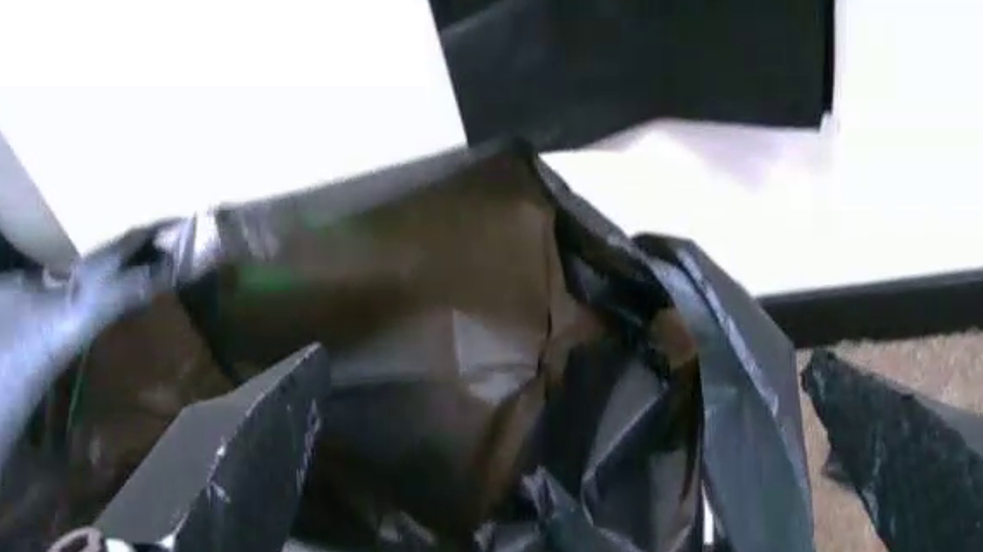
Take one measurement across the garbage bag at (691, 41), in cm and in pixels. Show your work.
Actual size: about 29.2 cm
Edge pixels: (442, 41), (832, 41)
Size in the image = 832 - 442 = 390 px
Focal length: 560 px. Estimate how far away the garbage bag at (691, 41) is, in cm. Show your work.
Depth = focal length * actual size / size in the image = 560 * 29.2 / 390 = 41.9 cm
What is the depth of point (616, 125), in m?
0.500
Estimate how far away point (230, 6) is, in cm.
54.2
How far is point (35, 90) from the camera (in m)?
0.649
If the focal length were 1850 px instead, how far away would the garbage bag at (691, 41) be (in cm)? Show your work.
Depth = focal length * actual size / size in the image = 1850 * 29.2 / 390 = 138.5 cm
